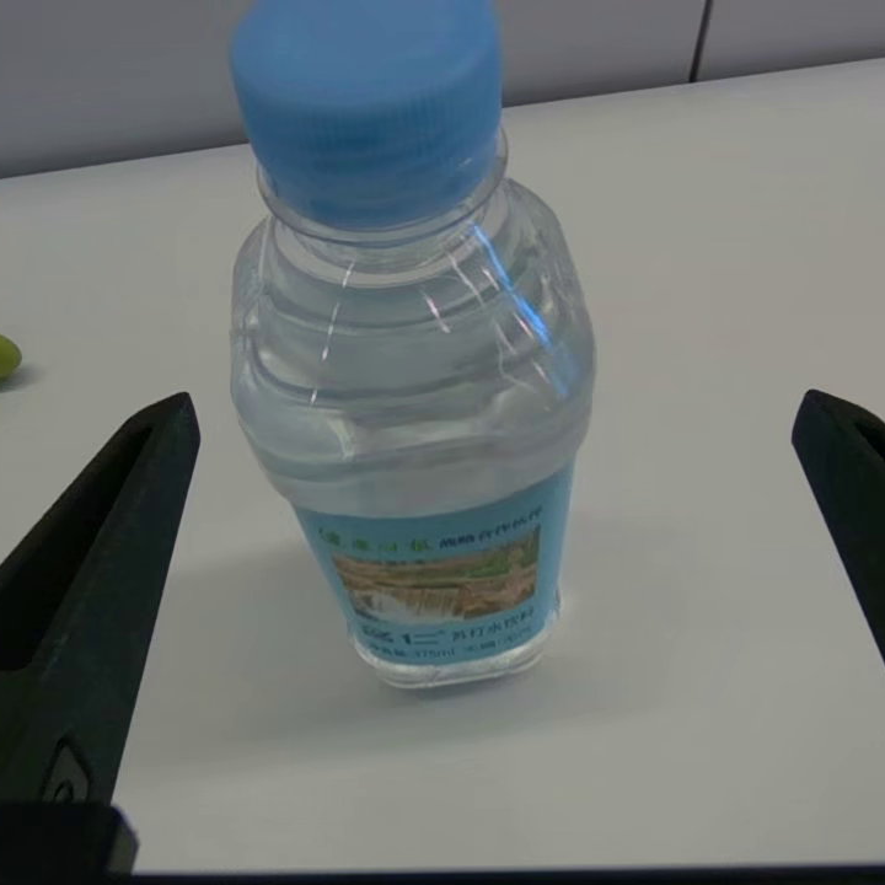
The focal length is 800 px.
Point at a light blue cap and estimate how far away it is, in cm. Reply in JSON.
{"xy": [366, 75], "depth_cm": 8.6}
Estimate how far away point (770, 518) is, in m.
0.25
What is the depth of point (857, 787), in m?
0.20
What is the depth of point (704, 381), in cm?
27.6
